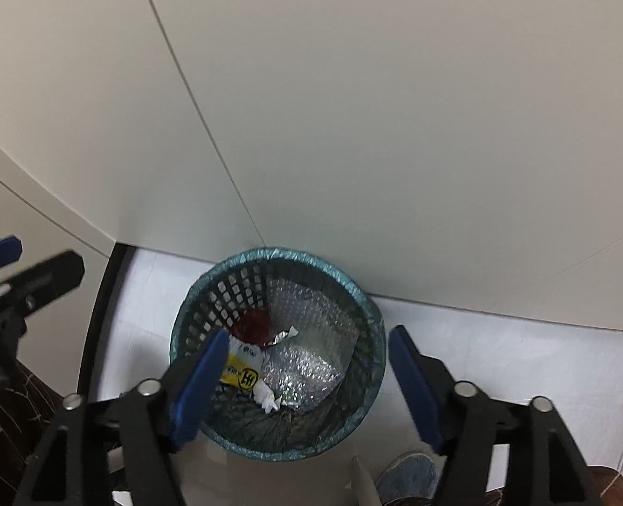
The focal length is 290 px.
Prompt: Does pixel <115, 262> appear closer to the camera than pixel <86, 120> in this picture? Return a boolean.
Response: false

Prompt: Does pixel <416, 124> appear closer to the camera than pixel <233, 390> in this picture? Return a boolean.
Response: true

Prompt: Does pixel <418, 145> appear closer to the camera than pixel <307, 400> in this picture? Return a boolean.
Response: true

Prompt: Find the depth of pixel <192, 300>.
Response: About 35.9 centimetres from the camera.

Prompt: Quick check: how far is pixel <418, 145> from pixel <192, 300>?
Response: It's about 32.8 centimetres.

